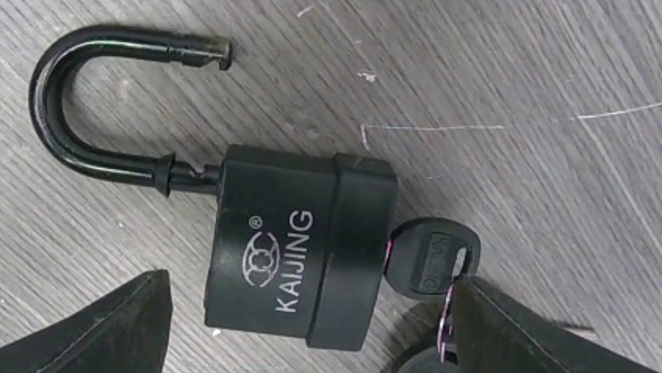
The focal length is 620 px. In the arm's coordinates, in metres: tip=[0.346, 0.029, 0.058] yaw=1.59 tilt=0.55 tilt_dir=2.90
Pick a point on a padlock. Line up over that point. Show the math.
Padlock: at (301, 240)
Going straight down, the gripper lands at: (299, 253)
Error right in the image ≈ 0.000 m
Error up in the image ≈ 0.004 m
Image right, in the arm's axes = (cos(yaw), sin(yaw)) = (cos(1.59), sin(1.59)) = (-0.019, 1.000)
Image up, in the arm's axes = (-sin(yaw), cos(yaw)) = (-1.000, -0.019)
Move = error right × image right + error up × image up = 0.000 × (-0.019, 1.000) + 0.004 × (-1.000, -0.019) = (-0.004, 0.000) m
New position = tip + move = (0.346, 0.029) + (-0.004, 0.000) = (0.342, 0.029) m
Distance to move = √((-0.004)² + 0.000²) = 0.004 m
Lined up before moving (within 0.02 m)? 0.004 < 0.02, so yes
